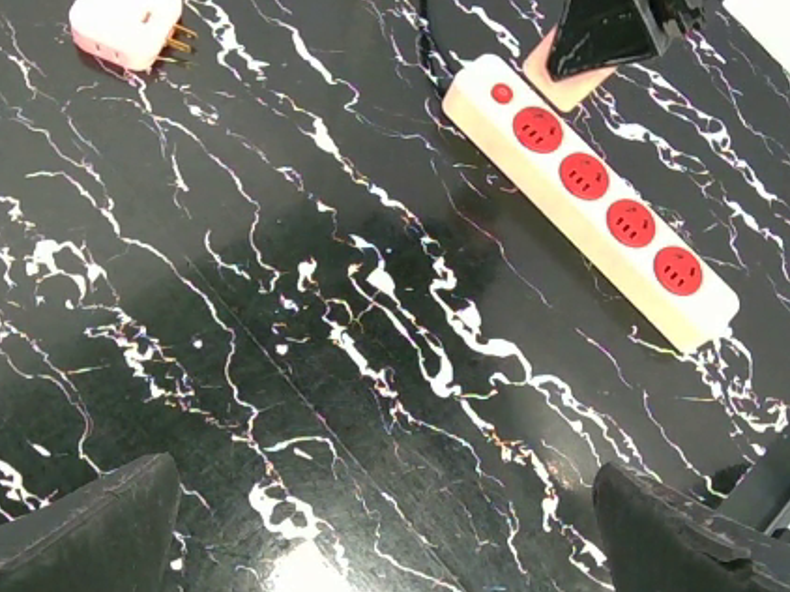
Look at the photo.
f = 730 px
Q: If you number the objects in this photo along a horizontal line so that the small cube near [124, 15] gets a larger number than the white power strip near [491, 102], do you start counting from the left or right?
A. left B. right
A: B
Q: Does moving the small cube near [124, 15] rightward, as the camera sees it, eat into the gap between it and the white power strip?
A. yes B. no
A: A
